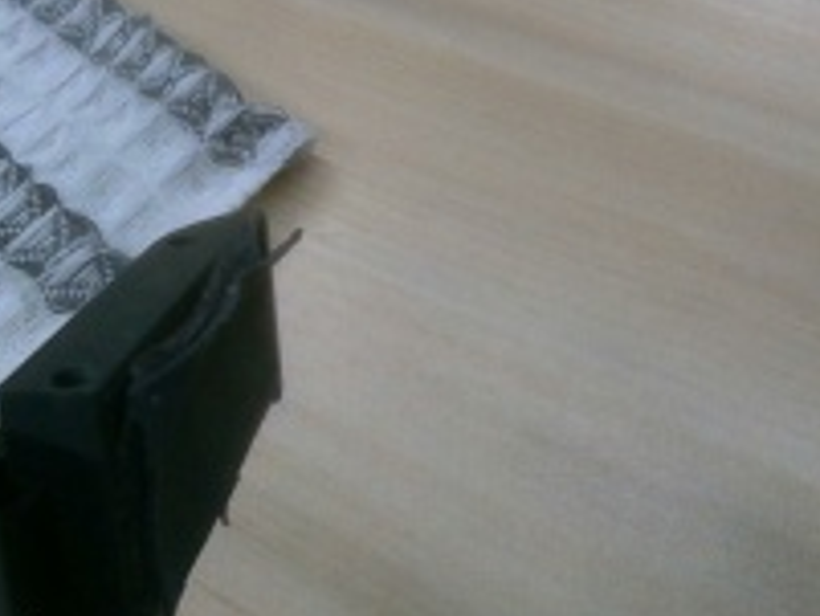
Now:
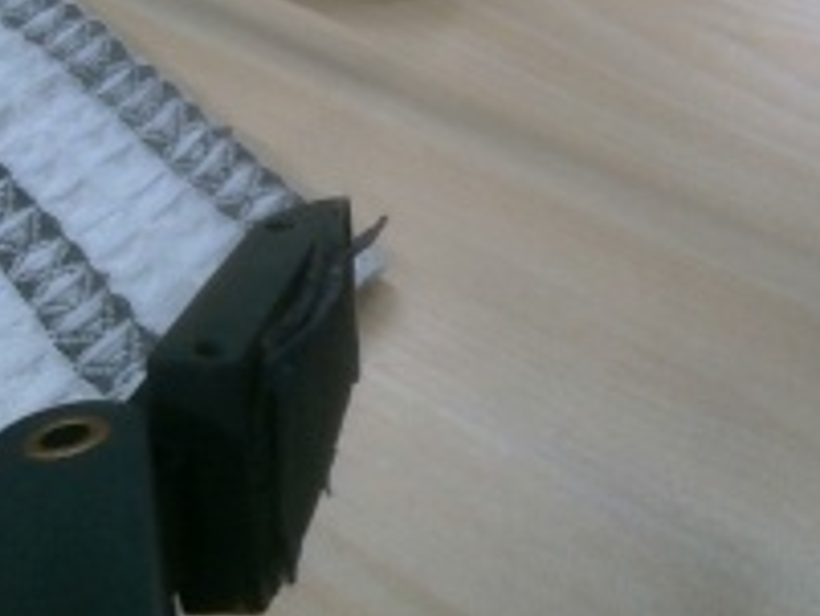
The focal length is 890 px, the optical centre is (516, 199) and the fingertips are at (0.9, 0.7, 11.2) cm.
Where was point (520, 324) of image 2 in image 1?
[456, 186]
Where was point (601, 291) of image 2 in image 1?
[538, 150]
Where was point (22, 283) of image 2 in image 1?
out of view
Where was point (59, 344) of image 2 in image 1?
out of view
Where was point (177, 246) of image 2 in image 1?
[101, 131]
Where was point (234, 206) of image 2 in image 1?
[157, 88]
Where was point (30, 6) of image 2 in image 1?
out of view
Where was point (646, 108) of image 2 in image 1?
out of view
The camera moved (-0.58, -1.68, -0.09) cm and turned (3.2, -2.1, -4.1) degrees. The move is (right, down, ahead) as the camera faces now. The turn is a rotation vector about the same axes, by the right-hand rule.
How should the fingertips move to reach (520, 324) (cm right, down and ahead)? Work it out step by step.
Match in image 1: (456, 186)
Lens distortion: small
Corrected for the turn = (456, 186) rotated by (-3.2, 2.1, 4.1) degrees = (488, 233)
Parallax in y = 233 - 324 = -91 px
Pixels from centre = 233 - 199 = 34 px
Depth = (focal length * move down - pixels from centre * move ahead) / parallax = (890 * (-1.68) - 34 * (-0.09)) / (-91) = (-1495.2 - (-3.06)) / (-91) = -1492.14 / (-91) = 16.4 cm
Right of the camera = (x - centre x) * depth / focal length = (520 - 516) * 16.4 / 890 = 0.1 cm
Down from the camera = (y - centre y) * depth / focal length = (324 - 199) * 16.4 / 890 = 2.3 cm
From the fingertips = (right, down, depth) - fingertips = (0.1, 2.3, 16.4) - (0.9, 0.7, 11.2) = (-0.8, 1.6, 5.2) cm
Between the fingers? no
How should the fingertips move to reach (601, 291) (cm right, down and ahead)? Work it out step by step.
Match in image 1: (538, 150)
Lens distortion: small
Corrected for the turn = (538, 150) rotated by (-3.2, 2.1, 4.1) degrees = (572, 203)
Parallax in y = 203 - 291 = -88 px
Pixels from centre = 203 - 199 = 4 px
Depth = (focal length * move down - pixels from centre * move ahead) / parallax = (890 * (-1.68) - 4 * (-0.09)) / (-88) = (-1495.2 - (-0.36)) / (-88) = -1494.84 / (-88) = 17.0 cm
Right of the camera = (x - centre x) * depth / focal length = (601 - 516) * 17.0 / 890 = 1.6 cm
Down from the camera = (y - centre y) * depth / focal length = (291 - 199) * 17.0 / 890 = 1.8 cm
From the fingertips = (right, down, depth) - fingertips = (1.6, 1.8, 17.0) - (0.9, 0.7, 11.2) = (0.7, 1.1, 5.8) cm
Between the fingers? no
